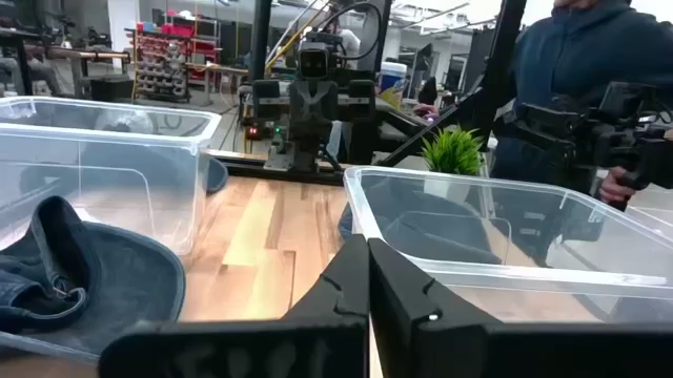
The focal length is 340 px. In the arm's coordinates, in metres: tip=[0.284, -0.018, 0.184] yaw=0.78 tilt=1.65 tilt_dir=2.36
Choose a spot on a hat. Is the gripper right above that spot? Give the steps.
Hat: pixel (92, 278)
Spot straight below the gripper: below the image
Error right in the image ≈ -0.223 m
Error up in the image ≈ 0.177 m
Image right, in the arm's axes = (cos(yaw), sin(yaw)) = (cos(0.78), sin(0.78)) = (0.711, 0.703)
Image up, in the arm's axes = (-sin(yaw), cos(yaw)) = (-0.703, 0.711)
Move = error right × image right + error up × image up = -0.223 × (0.711, 0.703) + 0.177 × (-0.703, 0.711) = (-0.283, -0.031) m
Target = tip + move = (0.284, -0.018) + (-0.283, -0.031) = (0.001, -0.049) m
Length of the move = √((-0.283)² + (-0.031)²) = 0.285 m
Lined up (within 0.02 m)? 0.285 ≥ 0.02, so no
